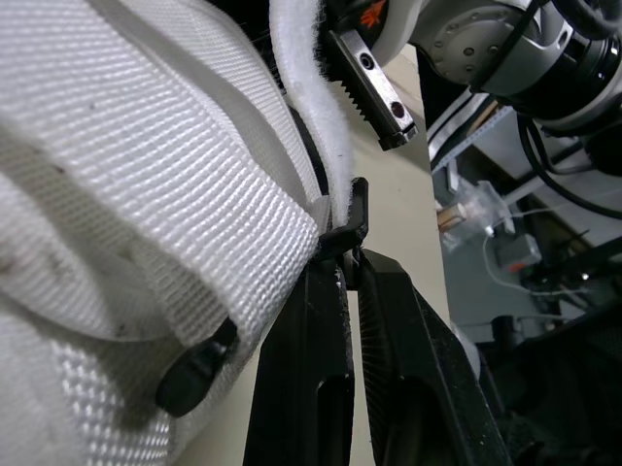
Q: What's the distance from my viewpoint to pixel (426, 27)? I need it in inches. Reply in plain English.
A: Pixel (426, 27) sits 7.8 in from the camera.
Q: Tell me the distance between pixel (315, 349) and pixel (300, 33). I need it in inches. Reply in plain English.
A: Pixel (315, 349) and pixel (300, 33) are 3.4 in apart.
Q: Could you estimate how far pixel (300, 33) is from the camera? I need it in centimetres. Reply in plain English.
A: Pixel (300, 33) has a depth from the camera of 10.4 cm.
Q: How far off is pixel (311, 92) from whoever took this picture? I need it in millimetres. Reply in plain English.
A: The camera sees pixel (311, 92) at a depth of 103 mm.
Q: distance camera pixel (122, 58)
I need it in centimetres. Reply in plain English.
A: In camera coordinates, pixel (122, 58) has a depth of 6.1 cm.
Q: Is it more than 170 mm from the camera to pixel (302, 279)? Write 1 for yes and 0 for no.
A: 0
